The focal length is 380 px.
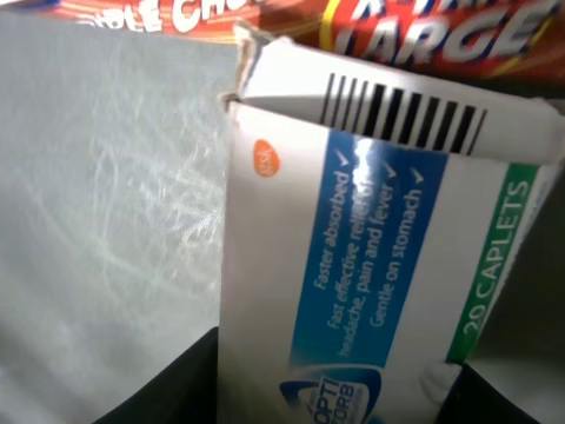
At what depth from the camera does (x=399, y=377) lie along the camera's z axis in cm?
6.3

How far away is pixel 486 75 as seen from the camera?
5.8 cm

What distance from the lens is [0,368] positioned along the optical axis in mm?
115

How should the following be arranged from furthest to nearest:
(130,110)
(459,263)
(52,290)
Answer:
(52,290), (130,110), (459,263)

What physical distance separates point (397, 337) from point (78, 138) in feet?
0.237

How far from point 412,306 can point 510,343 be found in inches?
1.96

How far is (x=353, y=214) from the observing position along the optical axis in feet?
0.177

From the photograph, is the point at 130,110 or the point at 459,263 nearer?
the point at 459,263

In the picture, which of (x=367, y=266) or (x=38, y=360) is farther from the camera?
(x=38, y=360)

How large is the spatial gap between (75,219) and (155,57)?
42mm

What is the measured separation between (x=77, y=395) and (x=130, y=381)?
1.9 centimetres

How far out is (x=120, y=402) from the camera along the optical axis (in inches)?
4.55

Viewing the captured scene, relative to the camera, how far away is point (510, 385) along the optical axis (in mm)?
94

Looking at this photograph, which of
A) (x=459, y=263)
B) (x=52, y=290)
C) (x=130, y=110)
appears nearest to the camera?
(x=459, y=263)

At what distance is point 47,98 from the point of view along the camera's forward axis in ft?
0.255

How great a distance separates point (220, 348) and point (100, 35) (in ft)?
0.200

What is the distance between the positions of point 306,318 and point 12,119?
0.232 ft

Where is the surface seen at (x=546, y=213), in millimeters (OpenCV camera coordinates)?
(55, 0, 74)

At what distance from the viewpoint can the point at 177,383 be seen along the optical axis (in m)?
0.067

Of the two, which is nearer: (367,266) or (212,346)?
(367,266)

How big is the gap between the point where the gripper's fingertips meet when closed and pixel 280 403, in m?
0.026

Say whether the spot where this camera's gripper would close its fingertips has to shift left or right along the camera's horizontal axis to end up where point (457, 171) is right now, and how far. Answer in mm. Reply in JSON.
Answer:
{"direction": "right", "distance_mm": 17}

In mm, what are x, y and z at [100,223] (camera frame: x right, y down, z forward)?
(-41, 3, 89)

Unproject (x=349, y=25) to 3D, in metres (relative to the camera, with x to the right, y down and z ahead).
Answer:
(0.010, -0.028, 0.057)

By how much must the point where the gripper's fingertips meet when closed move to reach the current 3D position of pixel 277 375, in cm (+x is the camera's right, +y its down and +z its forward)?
(-0.8, -0.5, -2.7)

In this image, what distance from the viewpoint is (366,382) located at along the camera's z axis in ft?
0.209
